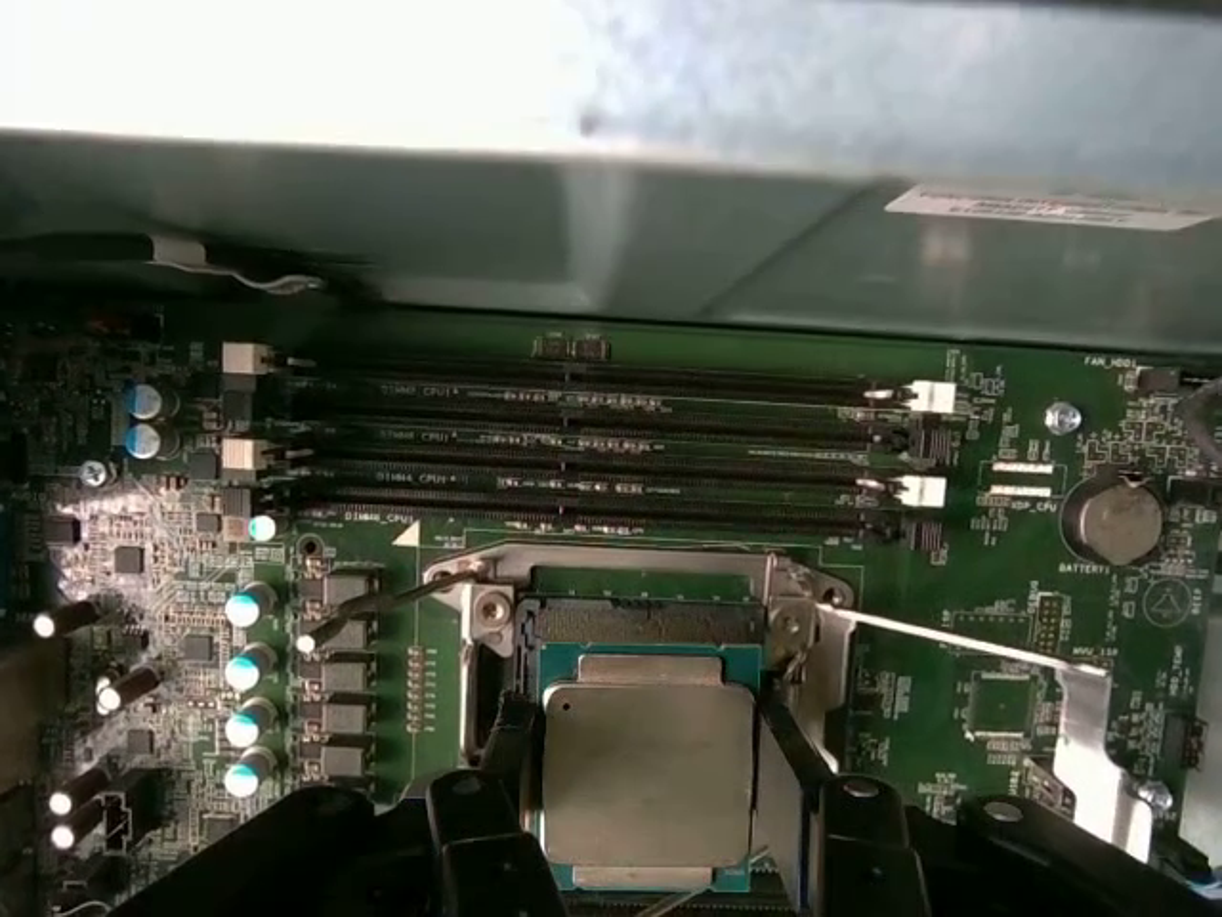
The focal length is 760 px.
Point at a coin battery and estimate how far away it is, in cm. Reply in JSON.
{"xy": [1116, 520], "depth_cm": 17.9}
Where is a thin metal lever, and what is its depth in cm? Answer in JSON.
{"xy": [953, 640], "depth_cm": 18.3}
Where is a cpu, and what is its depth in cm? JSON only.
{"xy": [650, 776], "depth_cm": 15.2}
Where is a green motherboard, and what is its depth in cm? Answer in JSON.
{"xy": [995, 629], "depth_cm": 18.7}
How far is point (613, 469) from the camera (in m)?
0.179
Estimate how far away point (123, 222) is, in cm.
11.5
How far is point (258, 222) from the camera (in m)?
0.116
